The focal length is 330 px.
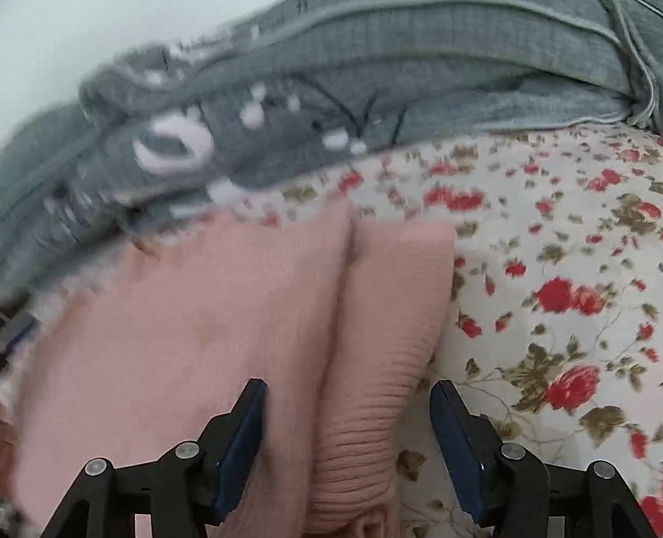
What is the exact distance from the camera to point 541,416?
3.42 inches

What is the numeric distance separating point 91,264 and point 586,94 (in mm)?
646

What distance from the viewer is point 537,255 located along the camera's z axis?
0.461 ft

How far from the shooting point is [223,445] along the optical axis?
7.5cm

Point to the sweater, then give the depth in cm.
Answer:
(195,356), 16.1 cm

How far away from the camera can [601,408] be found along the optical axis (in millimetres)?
77

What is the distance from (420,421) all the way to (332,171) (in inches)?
8.56

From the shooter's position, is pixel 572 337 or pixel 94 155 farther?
pixel 94 155

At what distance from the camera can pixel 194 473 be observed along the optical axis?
67mm

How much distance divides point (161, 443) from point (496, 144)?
295mm

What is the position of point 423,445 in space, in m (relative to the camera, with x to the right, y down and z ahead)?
(0.031, 0.061, 0.099)

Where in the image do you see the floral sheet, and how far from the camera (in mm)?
(611, 313), 101 mm

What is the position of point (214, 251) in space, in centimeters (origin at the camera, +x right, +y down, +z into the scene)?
(-9.2, -1.5, 24.7)

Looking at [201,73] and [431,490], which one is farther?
[201,73]

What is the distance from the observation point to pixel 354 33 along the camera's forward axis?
21.3 cm

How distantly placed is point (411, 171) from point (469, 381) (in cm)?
17.2

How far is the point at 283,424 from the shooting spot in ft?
0.328

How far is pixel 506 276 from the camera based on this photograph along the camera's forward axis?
0.139 metres
